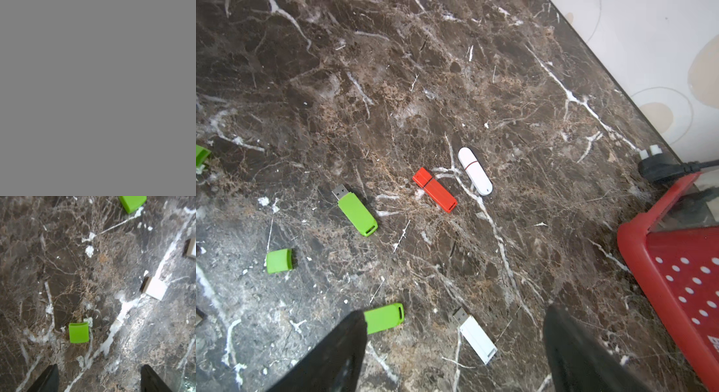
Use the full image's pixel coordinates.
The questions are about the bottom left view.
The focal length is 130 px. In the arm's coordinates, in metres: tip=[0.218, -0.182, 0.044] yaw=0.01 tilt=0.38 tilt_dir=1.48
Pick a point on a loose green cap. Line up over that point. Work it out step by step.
Loose green cap: pixel (78, 332)
Spot straight below the gripper: (97, 348)
Gap right in the picture: about -0.018 m
Gap up in the picture: about 0.019 m
Picture right, in the arm's axes = (cos(yaw), sin(yaw)) = (cos(0.01), sin(0.01)) = (1.000, 0.010)
Picture up, in the arm's axes = (-sin(yaw), cos(yaw)) = (-0.010, 1.000)
Move = gap right * picture right + gap up * picture up = -0.018 * (1.000, 0.010) + 0.019 * (-0.010, 1.000) = (-0.018, 0.019) m
Goal = tip + move = (0.218, -0.182) + (-0.018, 0.019) = (0.200, -0.163) m
Distance to move = sqrt((-0.018)^2 + 0.019^2) = 0.026 m
Already lined up (within 0.02 m)? 0.026 >= 0.02, so no
